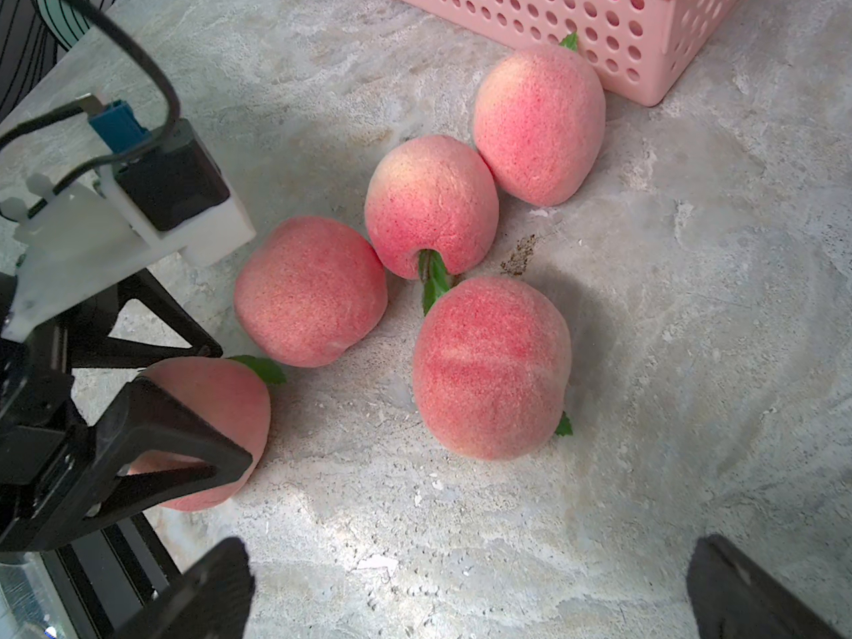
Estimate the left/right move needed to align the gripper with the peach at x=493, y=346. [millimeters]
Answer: right by 13 mm
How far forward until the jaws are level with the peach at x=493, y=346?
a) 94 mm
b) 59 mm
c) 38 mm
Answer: a
